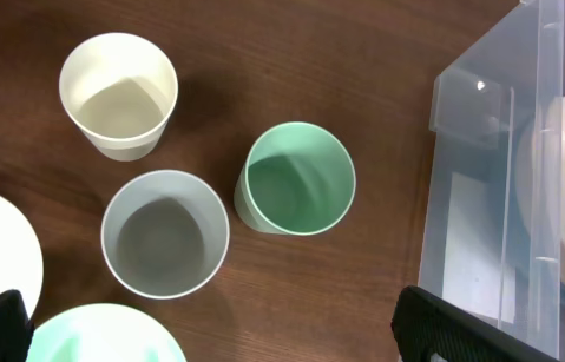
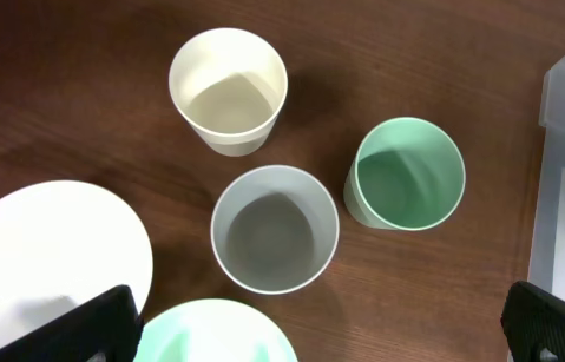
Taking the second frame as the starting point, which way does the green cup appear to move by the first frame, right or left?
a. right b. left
b.

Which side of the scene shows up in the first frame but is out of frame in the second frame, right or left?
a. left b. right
b.

